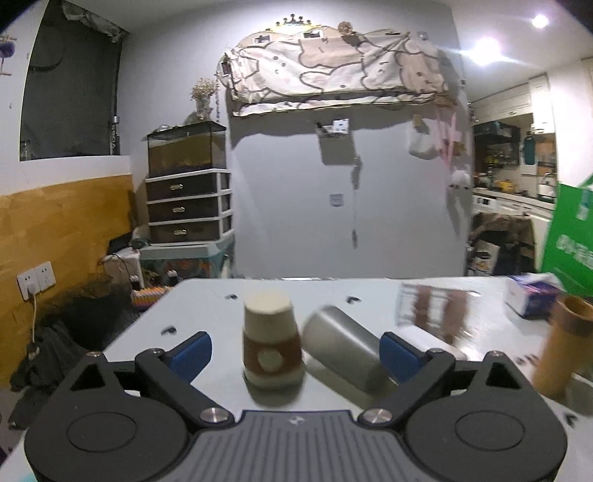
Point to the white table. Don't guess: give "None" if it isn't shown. [208, 307]
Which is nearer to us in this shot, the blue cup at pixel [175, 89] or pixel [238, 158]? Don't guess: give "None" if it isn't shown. None
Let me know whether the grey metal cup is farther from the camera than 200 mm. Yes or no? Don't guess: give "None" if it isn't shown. Yes.
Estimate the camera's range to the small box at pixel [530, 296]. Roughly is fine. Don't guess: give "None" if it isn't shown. About 388 mm from the camera.
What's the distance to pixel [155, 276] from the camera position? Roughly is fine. 1028 mm from the camera.
